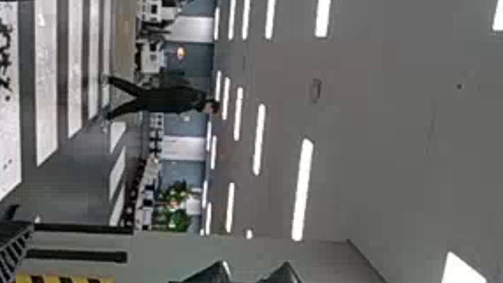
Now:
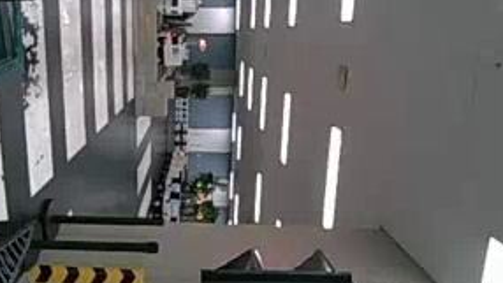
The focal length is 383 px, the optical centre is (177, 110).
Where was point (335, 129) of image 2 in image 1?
[306, 141]
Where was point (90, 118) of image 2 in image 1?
[63, 123]
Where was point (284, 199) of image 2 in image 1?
[255, 209]
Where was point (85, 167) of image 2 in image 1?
[55, 173]
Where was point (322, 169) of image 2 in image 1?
[293, 181]
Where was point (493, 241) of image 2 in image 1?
[451, 256]
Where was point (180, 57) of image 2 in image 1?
[157, 64]
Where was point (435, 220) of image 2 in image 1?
[398, 234]
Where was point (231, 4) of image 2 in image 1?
[210, 14]
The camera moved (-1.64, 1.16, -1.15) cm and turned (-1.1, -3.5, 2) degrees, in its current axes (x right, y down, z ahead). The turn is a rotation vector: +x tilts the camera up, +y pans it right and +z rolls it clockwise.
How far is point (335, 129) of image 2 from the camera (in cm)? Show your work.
Same point in image 1: (306, 141)
Lens distortion: small
Corrected for the turn = (306, 141) rotated by (1.1, 3.5, -2) degrees = (333, 129)
Disparity in x = 333 - 335 = -2 px, too small to triangulate
Estimated depth ≈ 424.9 cm
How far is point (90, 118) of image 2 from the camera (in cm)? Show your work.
Same point in image 1: (63, 123)
Lens distortion: small
Corrected for the turn = (63, 123) rotated by (1.1, 3.5, -2) degrees = (88, 119)
Disparity in x = 88 - 90 = -2 px, too small to triangulate
Estimated depth ≈ 399.4 cm
